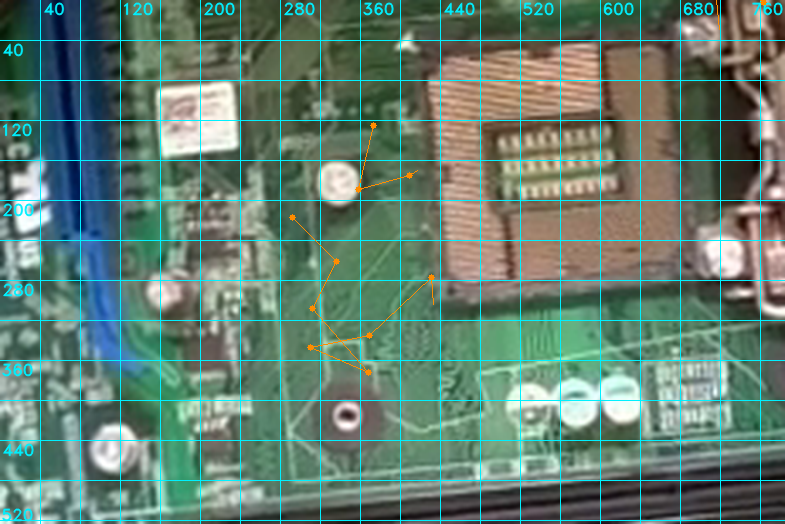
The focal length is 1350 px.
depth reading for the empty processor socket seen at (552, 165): 22.0 centimetres
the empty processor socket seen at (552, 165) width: 3.9 centimetres
